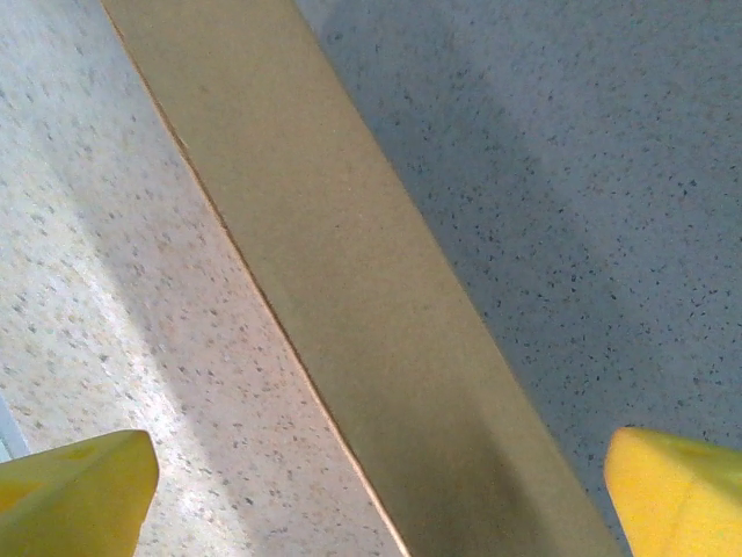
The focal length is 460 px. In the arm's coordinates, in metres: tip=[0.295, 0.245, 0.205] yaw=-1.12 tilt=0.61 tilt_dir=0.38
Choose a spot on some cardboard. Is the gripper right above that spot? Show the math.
Cardboard: at (470, 476)
Spot straight below the gripper: (374, 430)
Offset right in the picture: about 0.025 m
Offset up in the picture: about -0.012 m
Picture right, in the arm's axes = (cos(yaw), sin(yaw)) = (cos(-1.12), sin(-1.12)) = (0.436, -0.900)
Picture up, in the arm's axes = (-sin(yaw), cos(yaw)) = (0.900, 0.436)
Move = offset right * picture right + offset up * picture up = 0.025 * (0.436, -0.900) + (-0.012) * (0.900, 0.436) = (0.000, -0.028) m
Goal = tip + move = (0.295, 0.245) + (0.000, -0.028) = (0.295, 0.217) m
Length of the move = sqrt(0.000^2 + (-0.028)^2) = 0.028 m
Lined up (within 0.02 m)? 0.028 >= 0.02, so no
